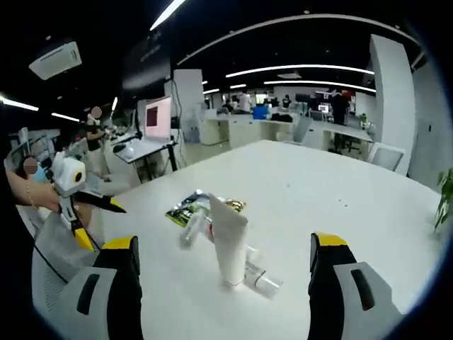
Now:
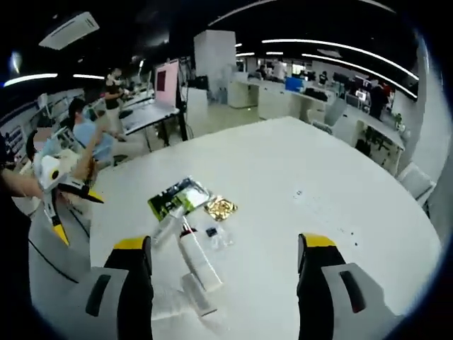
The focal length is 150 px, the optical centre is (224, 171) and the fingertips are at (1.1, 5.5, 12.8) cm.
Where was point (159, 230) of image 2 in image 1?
[189, 227]
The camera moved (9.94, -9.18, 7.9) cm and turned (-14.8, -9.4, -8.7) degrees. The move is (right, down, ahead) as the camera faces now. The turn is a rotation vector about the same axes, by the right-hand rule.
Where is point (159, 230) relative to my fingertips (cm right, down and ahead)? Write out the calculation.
Same point in image 1: (189, 227)
Lens distortion: too large to triangulate
Estimated depth ≈ 28.0 cm
Right of the camera ≈ -13.7 cm
Down from the camera ≈ 12.6 cm
Offset = (right, down, depth) - fingertips = (-13.7, 12.6, 28.0) - (1.1, 5.5, 12.8) = (-14.8, 7.1, 15.2) cm
Between the fingers? no
